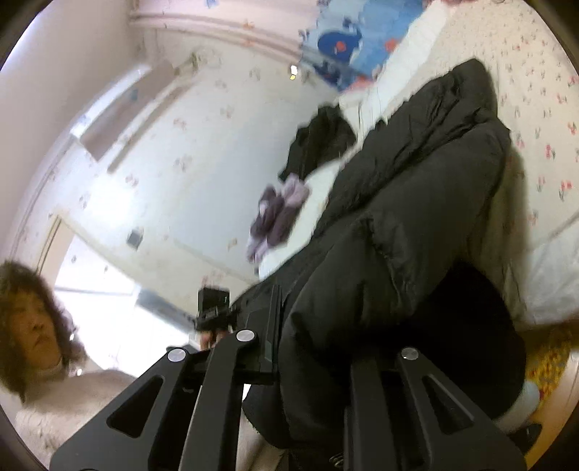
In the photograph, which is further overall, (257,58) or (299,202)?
(257,58)

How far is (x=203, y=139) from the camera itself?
4.656 ft

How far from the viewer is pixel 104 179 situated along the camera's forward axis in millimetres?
1168

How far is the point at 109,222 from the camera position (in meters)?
1.17

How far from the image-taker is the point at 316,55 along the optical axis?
102.7 centimetres

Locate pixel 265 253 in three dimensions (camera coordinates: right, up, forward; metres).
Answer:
(-0.111, -0.085, 1.127)

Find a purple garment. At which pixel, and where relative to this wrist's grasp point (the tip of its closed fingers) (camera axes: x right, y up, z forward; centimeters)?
(278,213), offset (-4.4, 14.2, 89.8)

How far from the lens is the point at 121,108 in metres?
1.16

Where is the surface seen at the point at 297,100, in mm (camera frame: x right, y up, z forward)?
(80, 1090, 1565)

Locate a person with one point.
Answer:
(46, 355)

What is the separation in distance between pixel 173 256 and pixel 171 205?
1.104ft

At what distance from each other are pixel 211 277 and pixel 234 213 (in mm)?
441

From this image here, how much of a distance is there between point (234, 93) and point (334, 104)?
0.89 meters

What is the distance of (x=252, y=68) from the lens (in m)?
1.41

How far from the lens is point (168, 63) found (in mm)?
1311

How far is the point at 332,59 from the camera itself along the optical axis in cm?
100.7

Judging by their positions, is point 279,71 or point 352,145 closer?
point 352,145

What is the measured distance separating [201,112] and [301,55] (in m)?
0.85

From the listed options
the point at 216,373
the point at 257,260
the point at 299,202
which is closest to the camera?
the point at 216,373
